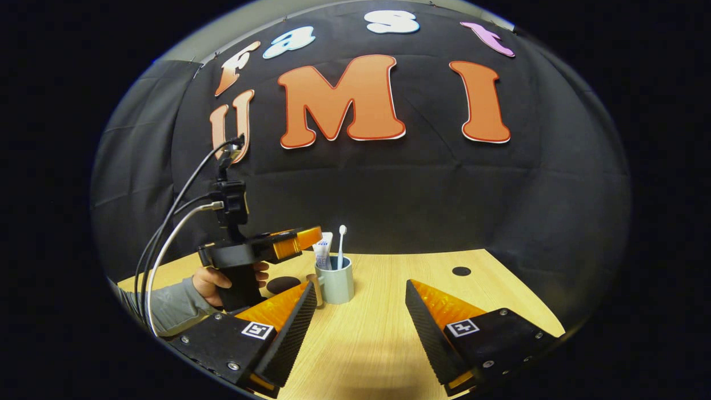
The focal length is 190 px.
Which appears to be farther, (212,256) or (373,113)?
(373,113)

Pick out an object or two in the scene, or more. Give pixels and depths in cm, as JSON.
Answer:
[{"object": "dark round coaster", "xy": [283, 284], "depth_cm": 38.9}, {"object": "cup", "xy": [336, 285], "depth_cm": 31.4}]

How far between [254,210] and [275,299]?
2.014ft

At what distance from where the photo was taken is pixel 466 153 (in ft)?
1.341

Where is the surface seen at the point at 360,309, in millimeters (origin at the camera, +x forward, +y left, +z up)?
(298, -9, -240)

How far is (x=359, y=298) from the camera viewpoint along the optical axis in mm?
334

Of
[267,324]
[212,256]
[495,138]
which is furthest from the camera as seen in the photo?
[495,138]

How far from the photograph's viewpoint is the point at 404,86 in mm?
381

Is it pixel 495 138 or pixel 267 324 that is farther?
pixel 495 138

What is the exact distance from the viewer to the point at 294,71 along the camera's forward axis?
0.414m

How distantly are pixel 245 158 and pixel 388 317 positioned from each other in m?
0.675

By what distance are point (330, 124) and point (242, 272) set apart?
17.20 inches

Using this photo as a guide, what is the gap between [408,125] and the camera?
0.420 meters

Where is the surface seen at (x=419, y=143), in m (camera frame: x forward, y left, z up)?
(0.430, -0.164, 0.165)

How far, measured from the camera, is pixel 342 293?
1.046ft

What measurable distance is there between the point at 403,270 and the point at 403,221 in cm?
16.0

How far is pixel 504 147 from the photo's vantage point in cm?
37.1

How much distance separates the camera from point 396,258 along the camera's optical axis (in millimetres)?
522
